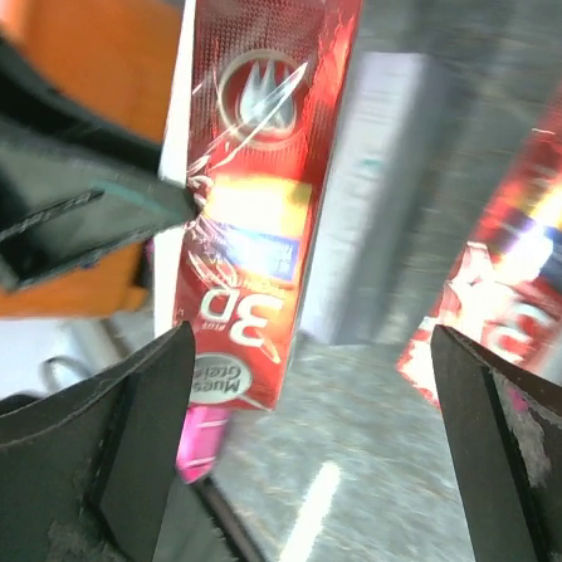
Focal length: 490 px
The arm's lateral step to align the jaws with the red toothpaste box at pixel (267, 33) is 0.016 m left.
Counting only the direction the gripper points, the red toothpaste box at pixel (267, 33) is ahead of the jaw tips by 0.097 m.
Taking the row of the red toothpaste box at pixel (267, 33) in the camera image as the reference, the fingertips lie below it.
